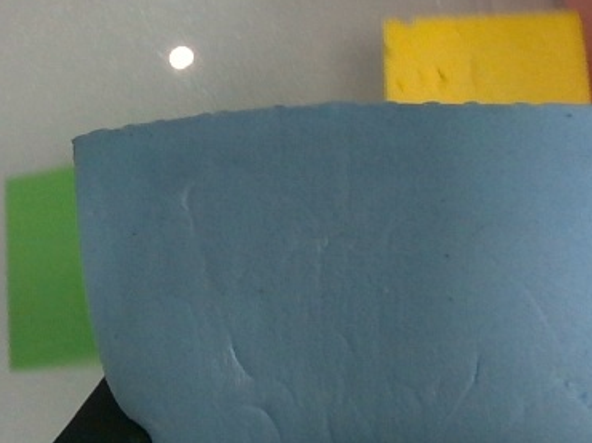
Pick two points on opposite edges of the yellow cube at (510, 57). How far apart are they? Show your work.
True size ≈ 5.9 cm
Edge pixels: (386, 57), (584, 57)
Size in pixels = 584 - 386 = 198 px
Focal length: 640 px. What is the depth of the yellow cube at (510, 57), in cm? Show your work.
Distance = focal length * true size / size in pixels = 640 * 5.9 / 198 = 19.1 cm
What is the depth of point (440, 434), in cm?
6.3
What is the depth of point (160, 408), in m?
0.07
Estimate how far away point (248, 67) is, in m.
0.28
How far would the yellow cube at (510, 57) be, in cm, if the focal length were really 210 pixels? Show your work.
Distance = focal length * true size / size in pixels = 210 * 5.9 / 198 = 6.3 cm
